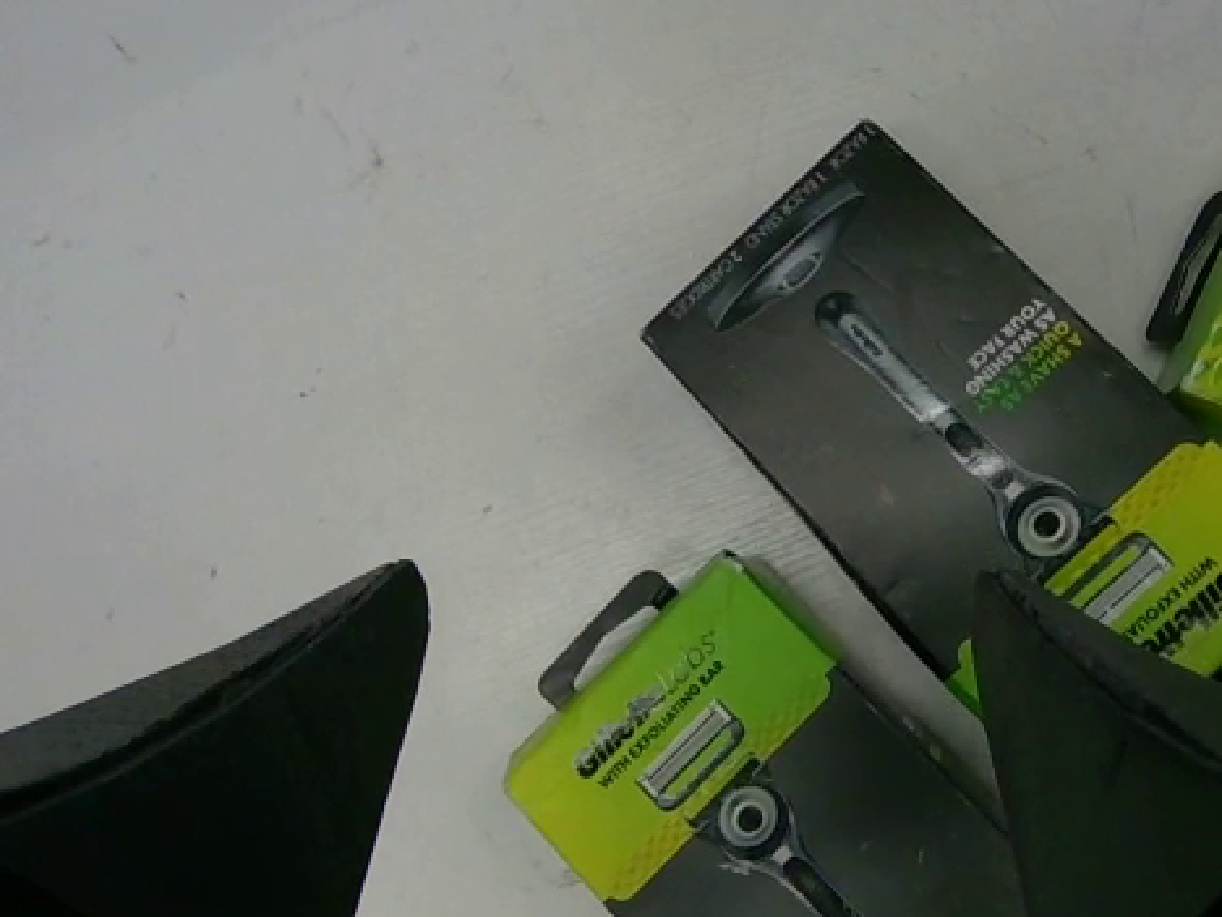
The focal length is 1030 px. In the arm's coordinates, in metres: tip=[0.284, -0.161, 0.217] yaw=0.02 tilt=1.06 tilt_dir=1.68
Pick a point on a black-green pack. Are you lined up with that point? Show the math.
Black-green pack: at (826, 897)
Going straight down, the gripper lands at: (827, 616)
Offset right in the image: about 0.004 m
Offset up in the image: about -0.078 m
Image right, in the arm's axes = (cos(yaw), sin(yaw)) = (cos(0.02), sin(0.02)) = (1.000, 0.020)
Image up, in the arm's axes = (-sin(yaw), cos(yaw)) = (-0.020, 1.000)
Move = offset right * image right + offset up * image up = 0.004 * (1.000, 0.020) + (-0.078) * (-0.020, 1.000) = (0.006, -0.078) m
Goal = tip + move = (0.284, -0.161) + (0.006, -0.078) = (0.290, -0.239) m
Length of the move = sqrt(0.006^2 + (-0.078)^2) = 0.078 m
Lined up (within 0.02 m)? 0.078 >= 0.02, so no
